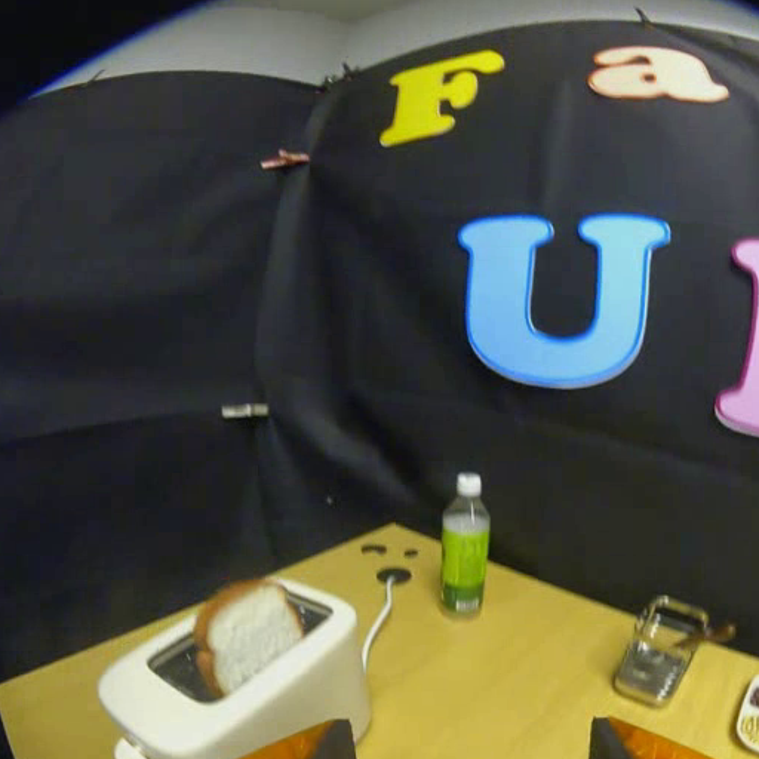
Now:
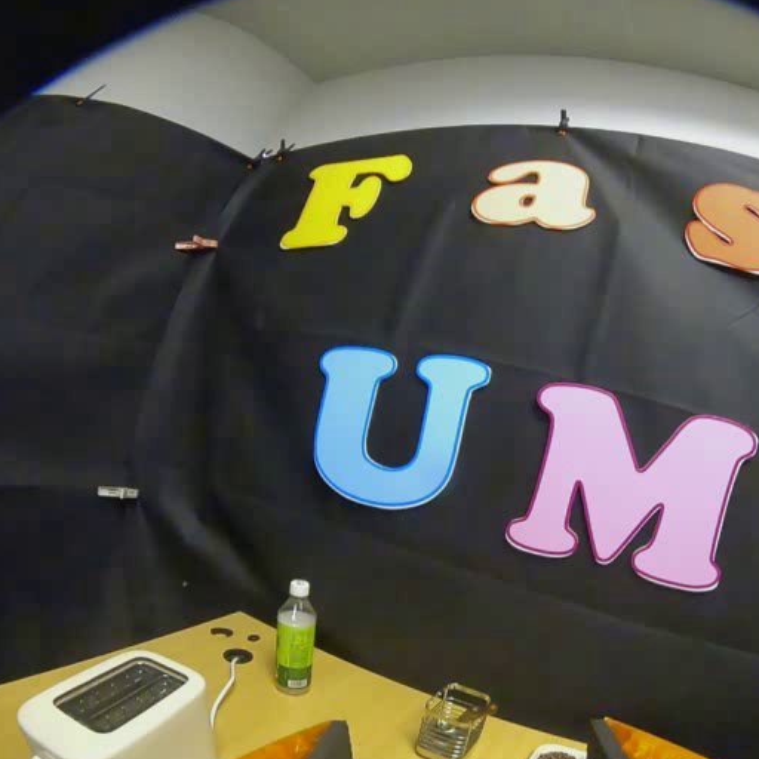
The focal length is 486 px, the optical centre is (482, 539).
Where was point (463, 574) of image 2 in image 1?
[665, 461]
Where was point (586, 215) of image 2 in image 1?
[718, 90]
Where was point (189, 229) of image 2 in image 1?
[271, 148]
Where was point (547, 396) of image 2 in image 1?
[744, 252]
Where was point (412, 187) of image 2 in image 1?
[511, 77]
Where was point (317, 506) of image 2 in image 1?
[481, 395]
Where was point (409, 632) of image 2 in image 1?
[602, 538]
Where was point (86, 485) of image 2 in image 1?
[207, 408]
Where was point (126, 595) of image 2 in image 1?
[262, 518]
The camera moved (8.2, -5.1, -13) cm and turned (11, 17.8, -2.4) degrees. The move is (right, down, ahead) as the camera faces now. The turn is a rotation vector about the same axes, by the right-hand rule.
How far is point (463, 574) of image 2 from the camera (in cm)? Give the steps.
Same point in image 1: (665, 461)
Lens distortion: too large to triangulate
Depth ≈ 81.1 cm
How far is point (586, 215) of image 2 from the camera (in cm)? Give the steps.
Same point in image 1: (718, 90)
Lens distortion: too large to triangulate
Depth ≈ 68.8 cm
